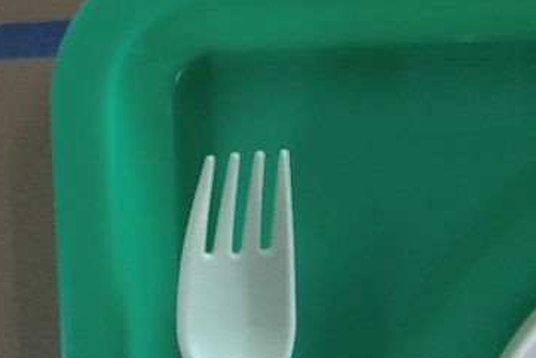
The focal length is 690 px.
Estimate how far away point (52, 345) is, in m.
0.190
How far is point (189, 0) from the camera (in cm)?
15.0
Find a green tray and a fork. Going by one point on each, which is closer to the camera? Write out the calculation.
Green tray: pixel (459, 80), depth ≈ 17.6 cm
Fork: pixel (235, 318), depth ≈ 14.8 cm
Comparison: 14.8 < 17.6
Answer: fork
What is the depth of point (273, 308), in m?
0.149
